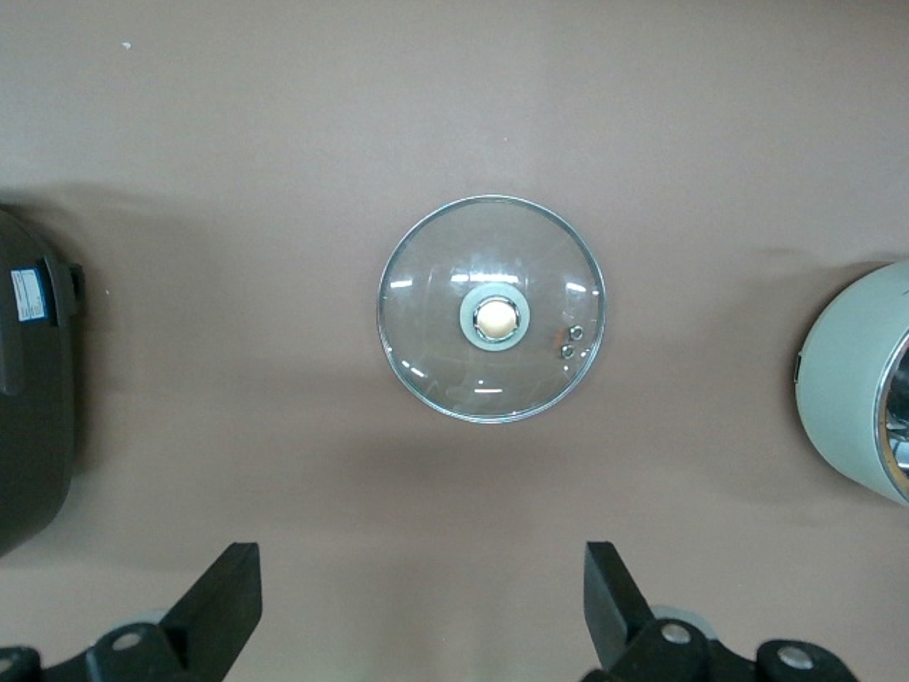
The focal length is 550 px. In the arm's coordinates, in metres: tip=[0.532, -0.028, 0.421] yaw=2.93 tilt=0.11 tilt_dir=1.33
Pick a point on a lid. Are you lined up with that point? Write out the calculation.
Lid: pixel (441, 343)
Where the gripper would land: (450, 325)
Error right in the picture ≈ -0.009 m
Error up in the picture ≈ -0.018 m
Picture right, in the arm's axes = (cos(yaw), sin(yaw)) = (cos(2.93), sin(2.93)) = (-0.978, 0.210)
Picture up, in the arm's axes = (-sin(yaw), cos(yaw)) = (-0.210, -0.978)
Move = error right * picture right + error up * picture up = -0.009 * (-0.978, 0.210) + (-0.018) * (-0.210, -0.978) = (0.013, 0.016) m
Goal = tip + move = (0.532, -0.028) + (0.013, 0.016) = (0.545, -0.012) m
Length of the move = sqrt(0.013^2 + 0.016^2) = 0.021 m
Lined up (within 0.02 m)? 0.021 >= 0.02, so no
